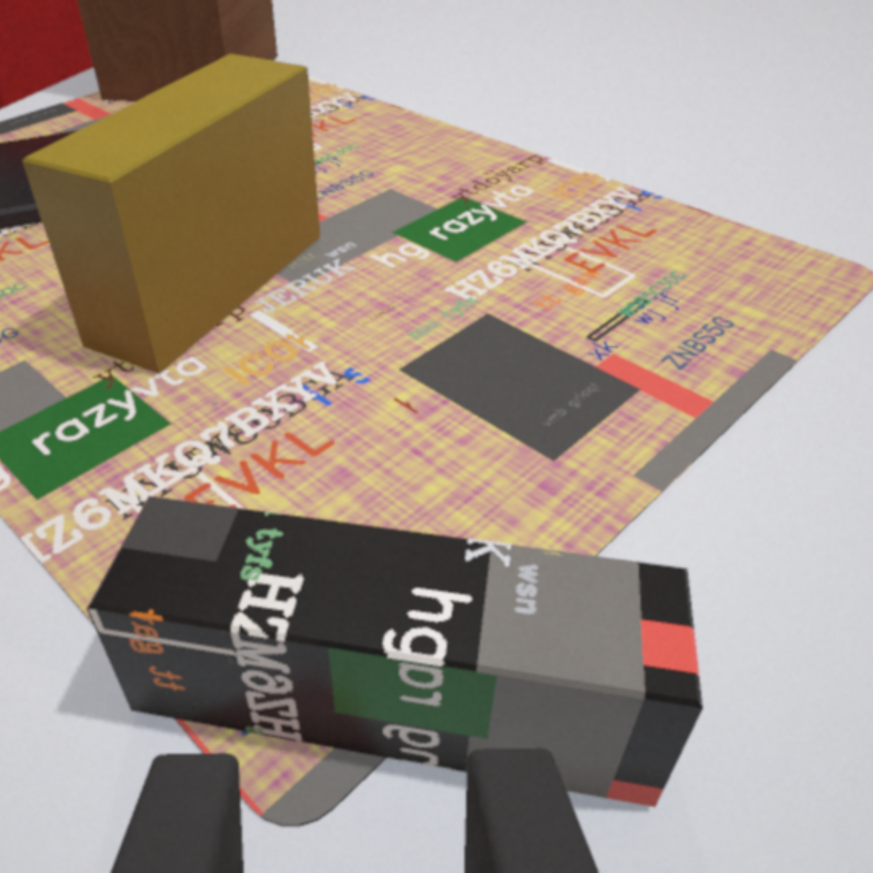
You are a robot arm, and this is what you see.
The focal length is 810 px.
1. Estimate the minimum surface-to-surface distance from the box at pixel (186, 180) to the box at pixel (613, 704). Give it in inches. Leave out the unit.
3
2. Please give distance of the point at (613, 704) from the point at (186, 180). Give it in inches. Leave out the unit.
7
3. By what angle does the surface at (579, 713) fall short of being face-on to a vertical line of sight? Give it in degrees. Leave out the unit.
90
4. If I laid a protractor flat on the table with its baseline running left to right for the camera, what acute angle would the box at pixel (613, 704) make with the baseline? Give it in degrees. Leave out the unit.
8
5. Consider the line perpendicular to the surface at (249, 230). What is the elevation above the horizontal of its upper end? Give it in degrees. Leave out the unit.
0
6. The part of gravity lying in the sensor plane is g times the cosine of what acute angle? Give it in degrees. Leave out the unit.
42
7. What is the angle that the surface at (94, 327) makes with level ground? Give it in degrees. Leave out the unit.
90
